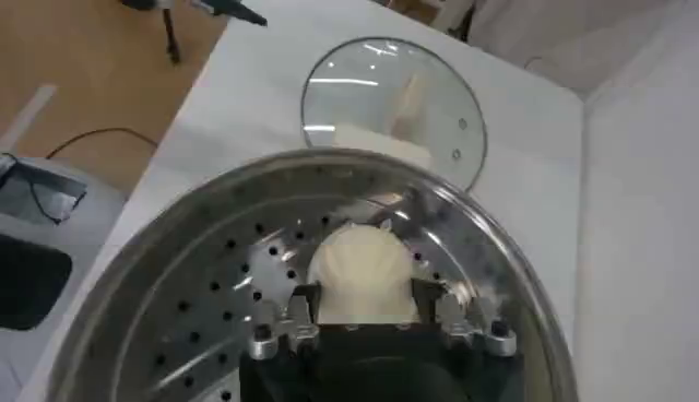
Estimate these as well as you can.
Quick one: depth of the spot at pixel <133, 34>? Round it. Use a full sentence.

From where the picture was taken, the spot at pixel <133, 34> is about 136 centimeters away.

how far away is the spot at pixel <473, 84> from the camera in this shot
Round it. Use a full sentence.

The depth of the spot at pixel <473, 84> is 59 centimeters.

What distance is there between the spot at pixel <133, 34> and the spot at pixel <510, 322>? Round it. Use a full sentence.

distance from the spot at pixel <133, 34> to the spot at pixel <510, 322> is roughly 163 centimeters

